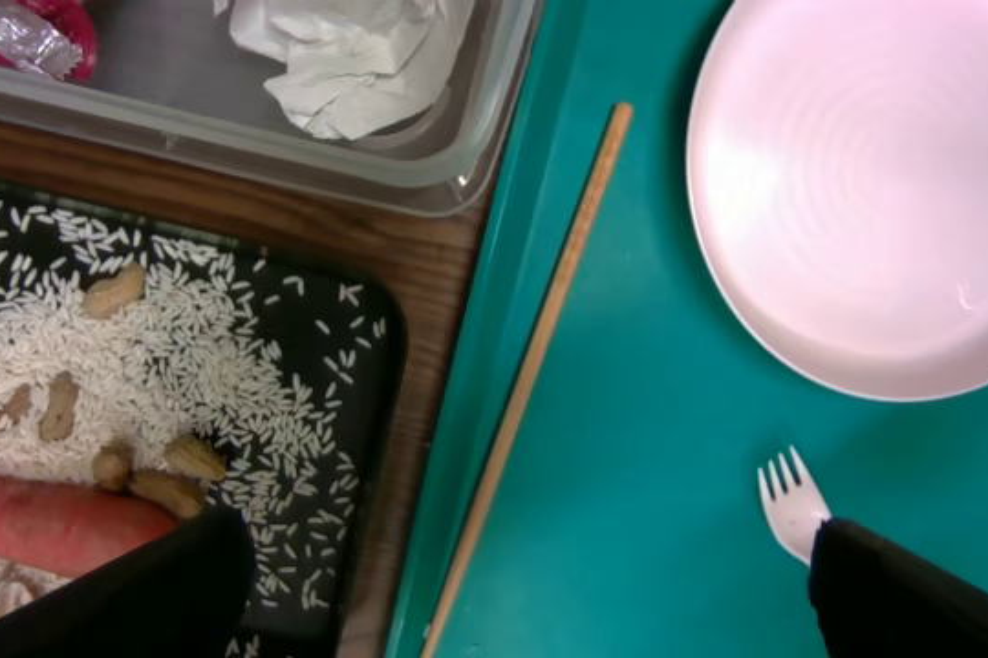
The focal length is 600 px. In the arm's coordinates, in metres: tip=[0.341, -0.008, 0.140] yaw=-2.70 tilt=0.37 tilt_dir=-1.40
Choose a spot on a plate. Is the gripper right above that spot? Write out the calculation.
Plate: pixel (901, 147)
Spot straight below the gripper: (495, 378)
Gap right in the picture ≈ 0.162 m
Gap up in the picture ≈ 0.094 m
Picture right, in the arm's axes = (cos(yaw), sin(yaw)) = (cos(-2.70), sin(-2.70)) = (-0.904, -0.427)
Picture up, in the arm's axes = (-sin(yaw), cos(yaw)) = (0.427, -0.904)
Move = gap right × picture right + gap up × picture up = 0.162 × (-0.904, -0.427) + 0.094 × (0.427, -0.904) = (-0.106, -0.154) m
Goal = tip + move = (0.341, -0.008) + (-0.106, -0.154) = (0.235, -0.162) m
Length of the move = √((-0.106)² + (-0.154)²) = 0.187 m
Lined up (within 0.02 m)? 0.187 ≥ 0.02, so no
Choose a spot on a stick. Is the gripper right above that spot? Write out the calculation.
Stick: pixel (619, 125)
Spot straight below the gripper: (495, 378)
Gap right in the picture ≈ 0.047 m
Gap up in the picture ≈ 0.099 m
Picture right, in the arm's axes = (cos(yaw), sin(yaw)) = (cos(-2.70), sin(-2.70)) = (-0.904, -0.427)
Picture up, in the arm's axes = (-sin(yaw), cos(yaw)) = (0.427, -0.904)
Move = gap right × picture right + gap up × picture up = 0.047 × (-0.904, -0.427) + 0.099 × (0.427, -0.904) = (0.000, -0.110) m
Goal = tip + move = (0.341, -0.008) + (0.000, -0.110) = (0.341, -0.118) m
Length of the move = √(0.000² + (-0.110)²) = 0.110 m
Lined up (within 0.02 m)? 0.110 ≥ 0.02, so no
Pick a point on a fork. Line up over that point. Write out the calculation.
Fork: pixel (794, 505)
Spot straight below the gripper: (495, 378)
Gap right in the picture ≈ 0.125 m
Gap up in the picture ≈ -0.055 m
Picture right, in the arm's axes = (cos(yaw), sin(yaw)) = (cos(-2.70), sin(-2.70)) = (-0.904, -0.427)
Picture up, in the arm's axes = (-sin(yaw), cos(yaw)) = (0.427, -0.904)
Move = gap right × picture right + gap up × picture up = 0.125 × (-0.904, -0.427) + (-0.055) × (0.427, -0.904) = (-0.136, -0.004) m
Goal = tip + move = (0.341, -0.008) + (-0.136, -0.004) = (0.205, -0.012) m
Length of the move = √((-0.136)² + (-0.004)²) = 0.136 m
Lined up before moving (within 0.02 m)? 0.136 ≥ 0.02, so no
